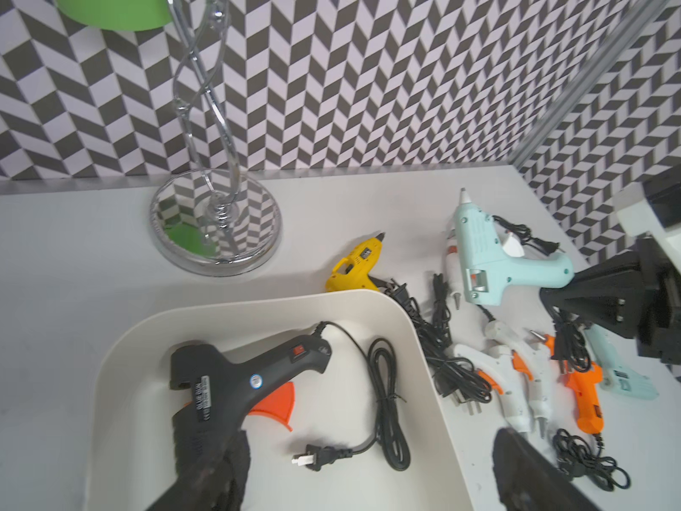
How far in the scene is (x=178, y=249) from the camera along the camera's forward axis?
343 millimetres

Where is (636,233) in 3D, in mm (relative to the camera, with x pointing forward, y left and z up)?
(218, -235, 17)

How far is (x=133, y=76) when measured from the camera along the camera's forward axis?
320 mm

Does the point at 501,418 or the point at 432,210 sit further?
the point at 432,210

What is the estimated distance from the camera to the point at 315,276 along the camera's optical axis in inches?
15.42

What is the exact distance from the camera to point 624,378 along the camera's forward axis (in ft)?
1.39

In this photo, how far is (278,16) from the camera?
331 mm

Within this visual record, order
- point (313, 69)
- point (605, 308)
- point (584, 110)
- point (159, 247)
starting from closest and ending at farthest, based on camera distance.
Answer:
point (605, 308) → point (159, 247) → point (313, 69) → point (584, 110)

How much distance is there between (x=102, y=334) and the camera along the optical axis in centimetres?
28.4

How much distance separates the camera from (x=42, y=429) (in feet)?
0.78

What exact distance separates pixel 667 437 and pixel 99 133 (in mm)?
891

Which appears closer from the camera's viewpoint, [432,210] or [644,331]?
[644,331]

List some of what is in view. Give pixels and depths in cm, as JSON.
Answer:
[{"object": "black hot melt glue gun", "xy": [229, 384], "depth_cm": 25.8}]

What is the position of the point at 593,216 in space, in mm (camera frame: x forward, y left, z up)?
(631, -574, 84)

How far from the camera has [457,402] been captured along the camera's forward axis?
1.151 feet

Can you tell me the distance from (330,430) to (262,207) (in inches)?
10.84

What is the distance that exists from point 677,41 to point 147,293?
910 mm

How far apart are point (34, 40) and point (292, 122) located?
0.26 meters
